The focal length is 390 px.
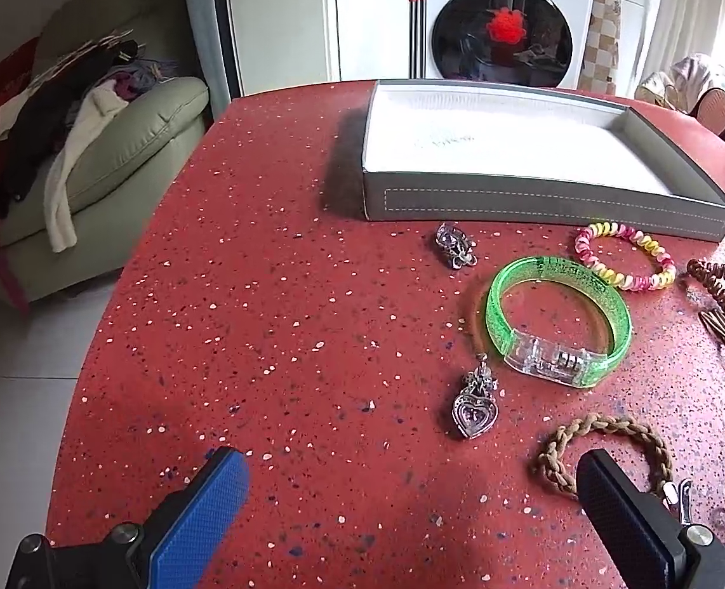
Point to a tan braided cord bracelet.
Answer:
[609,424]

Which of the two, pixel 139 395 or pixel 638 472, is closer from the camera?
pixel 638 472

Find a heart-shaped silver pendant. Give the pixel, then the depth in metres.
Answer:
(475, 405), 0.146 metres

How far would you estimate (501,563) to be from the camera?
0.352 feet

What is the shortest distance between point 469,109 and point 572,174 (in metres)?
0.15

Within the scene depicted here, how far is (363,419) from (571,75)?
1.50 meters

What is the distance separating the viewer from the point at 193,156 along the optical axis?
361mm

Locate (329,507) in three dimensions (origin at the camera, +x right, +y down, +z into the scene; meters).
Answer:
(-0.014, 0.078, 0.130)

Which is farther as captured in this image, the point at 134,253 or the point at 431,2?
the point at 431,2

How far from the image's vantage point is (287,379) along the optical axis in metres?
0.17

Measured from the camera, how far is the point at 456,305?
19.2 centimetres

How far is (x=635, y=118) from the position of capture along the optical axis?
329mm

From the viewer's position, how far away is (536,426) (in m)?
0.14

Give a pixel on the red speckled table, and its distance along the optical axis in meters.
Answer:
(280, 348), 0.184 meters

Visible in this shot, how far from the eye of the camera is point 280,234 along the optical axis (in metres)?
0.25

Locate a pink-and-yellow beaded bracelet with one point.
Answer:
(626,256)

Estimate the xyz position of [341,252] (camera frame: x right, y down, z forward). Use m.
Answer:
(-0.013, -0.024, 0.228)

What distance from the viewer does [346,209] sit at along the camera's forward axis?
0.26 meters

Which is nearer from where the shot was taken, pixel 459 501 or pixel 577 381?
pixel 459 501

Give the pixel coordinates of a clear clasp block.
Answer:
[548, 360]

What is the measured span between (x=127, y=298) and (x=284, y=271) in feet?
0.36

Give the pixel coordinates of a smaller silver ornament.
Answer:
(456, 245)

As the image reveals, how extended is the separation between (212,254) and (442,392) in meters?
0.17
